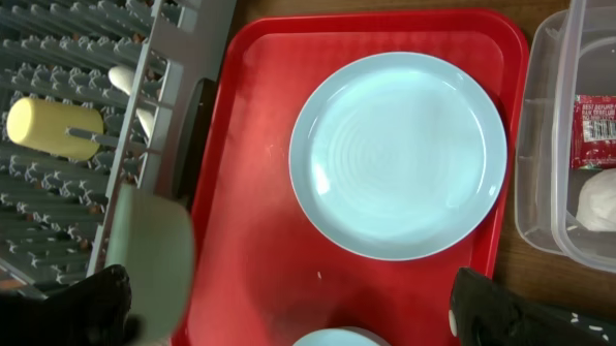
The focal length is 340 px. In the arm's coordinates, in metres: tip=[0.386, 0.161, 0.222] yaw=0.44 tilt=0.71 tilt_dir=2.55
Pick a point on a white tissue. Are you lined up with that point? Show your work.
White tissue: pixel (599, 216)
Going straight down, the gripper lands at: (393, 237)
Offset right in the picture ~ 0.135 m
Offset up in the picture ~ 0.019 m
Picture right, in the arm's axes = (cos(yaw), sin(yaw)) = (cos(0.44), sin(0.44)) = (0.905, 0.426)
Picture up, in the arm's axes = (-sin(yaw), cos(yaw)) = (-0.426, 0.905)
Move = offset right * picture right + offset up * picture up = 0.135 * (0.905, 0.426) + 0.019 * (-0.426, 0.905) = (0.114, 0.075) m
New position = tip + move = (0.386, 0.161) + (0.114, 0.075) = (0.500, 0.236) m
Length of the move = sqrt(0.114**2 + 0.075**2) = 0.136 m
Lined up (within 0.02 m)? 0.136 >= 0.02, so no
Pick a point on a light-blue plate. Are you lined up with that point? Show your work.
Light-blue plate: pixel (398, 151)
Going straight down, the gripper lands at: (393, 237)
Offset right in the picture ~ 0.007 m
Offset up in the picture ~ 0.078 m
Picture right, in the arm's axes = (cos(yaw), sin(yaw)) = (cos(0.44), sin(0.44)) = (0.905, 0.426)
Picture up, in the arm's axes = (-sin(yaw), cos(yaw)) = (-0.426, 0.905)
Move = offset right * picture right + offset up * picture up = 0.007 * (0.905, 0.426) + 0.078 * (-0.426, 0.905) = (-0.027, 0.074) m
New position = tip + move = (0.386, 0.161) + (-0.027, 0.074) = (0.359, 0.235) m
Length of the move = sqrt((-0.027)**2 + 0.074**2) = 0.079 m
Lined up (within 0.02 m)? 0.079 >= 0.02, so no
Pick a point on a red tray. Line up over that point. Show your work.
Red tray: pixel (283, 285)
Going straight down, the gripper lands at: (393, 237)
Offset right in the picture ~ -0.111 m
Offset up in the picture ~ -0.052 m
Picture right, in the arm's axes = (cos(yaw), sin(yaw)) = (cos(0.44), sin(0.44)) = (0.905, 0.426)
Picture up, in the arm's axes = (-sin(yaw), cos(yaw)) = (-0.426, 0.905)
Move = offset right * picture right + offset up * picture up = -0.111 * (0.905, 0.426) + (-0.052) * (-0.426, 0.905) = (-0.078, -0.094) m
New position = tip + move = (0.386, 0.161) + (-0.078, -0.094) = (0.308, 0.067) m
Length of the move = sqrt((-0.078)**2 + (-0.094)**2) = 0.122 m
Lined up before the move (within 0.02 m)? 0.122 >= 0.02, so no
